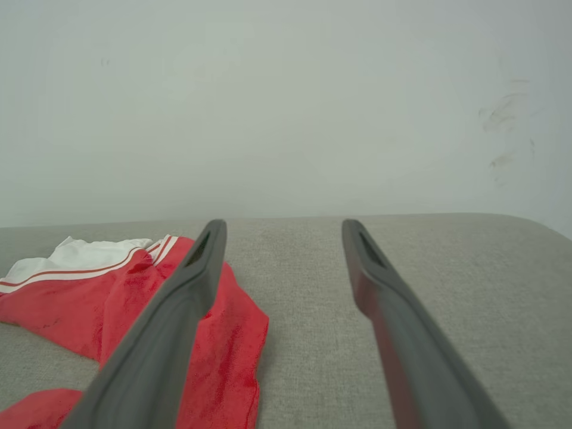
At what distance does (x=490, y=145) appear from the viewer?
544 mm

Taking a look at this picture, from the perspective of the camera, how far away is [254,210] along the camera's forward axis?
0.640m

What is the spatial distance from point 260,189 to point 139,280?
37.4 centimetres

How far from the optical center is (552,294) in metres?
0.268

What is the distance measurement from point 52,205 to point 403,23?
84.3 centimetres

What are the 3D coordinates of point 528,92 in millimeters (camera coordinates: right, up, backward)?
(428, 216, -497)

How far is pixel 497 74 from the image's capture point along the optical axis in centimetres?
48.9

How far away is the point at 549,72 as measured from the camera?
18.90 inches

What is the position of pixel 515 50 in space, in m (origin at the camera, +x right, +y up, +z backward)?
(0.385, 0.275, -0.470)

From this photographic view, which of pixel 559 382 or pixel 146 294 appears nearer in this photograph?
pixel 559 382

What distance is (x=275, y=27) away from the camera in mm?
483

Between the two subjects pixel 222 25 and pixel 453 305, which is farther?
pixel 222 25

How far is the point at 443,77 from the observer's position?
49.8 cm

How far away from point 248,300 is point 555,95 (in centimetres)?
63.5

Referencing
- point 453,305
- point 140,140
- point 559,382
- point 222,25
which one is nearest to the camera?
point 559,382

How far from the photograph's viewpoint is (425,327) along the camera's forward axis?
0.219 feet

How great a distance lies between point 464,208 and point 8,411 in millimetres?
713

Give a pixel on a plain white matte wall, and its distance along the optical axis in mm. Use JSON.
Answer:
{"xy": [282, 107], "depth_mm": 541}
